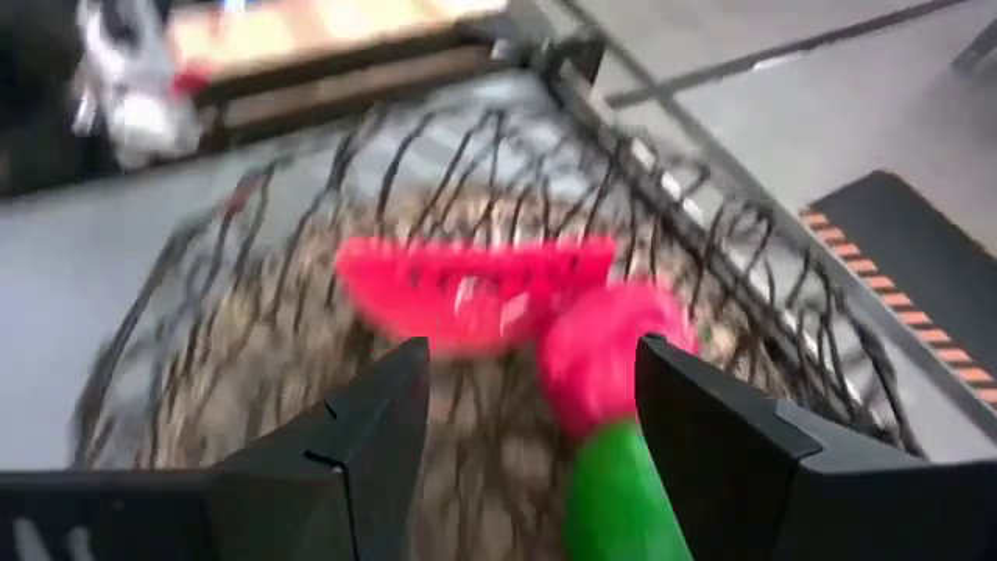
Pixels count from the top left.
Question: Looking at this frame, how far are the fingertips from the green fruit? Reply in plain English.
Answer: About 4.8in straight-line.

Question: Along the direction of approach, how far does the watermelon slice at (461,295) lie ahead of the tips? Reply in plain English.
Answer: The watermelon slice at (461,295) is 5.3in ahead.

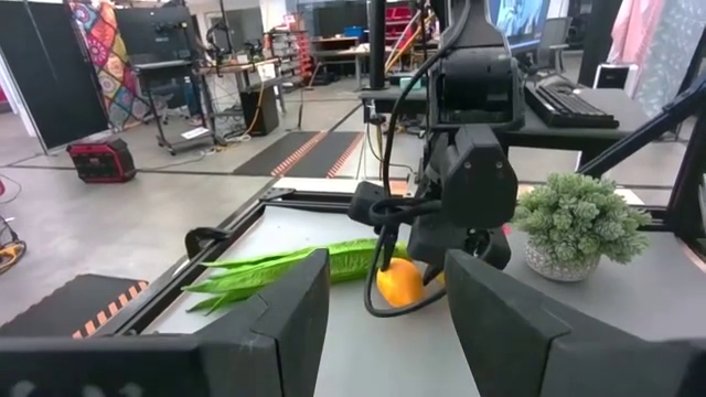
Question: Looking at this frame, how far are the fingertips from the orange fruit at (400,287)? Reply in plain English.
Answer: About 13.1in straight-line.

